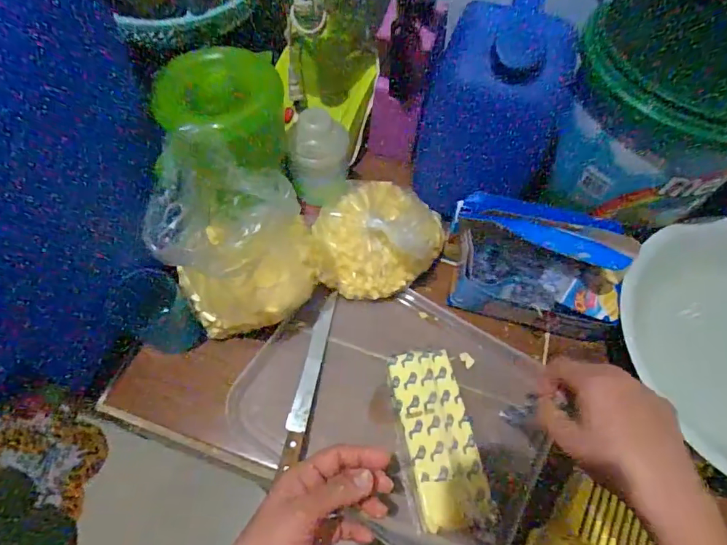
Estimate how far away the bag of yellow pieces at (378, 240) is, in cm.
54.1
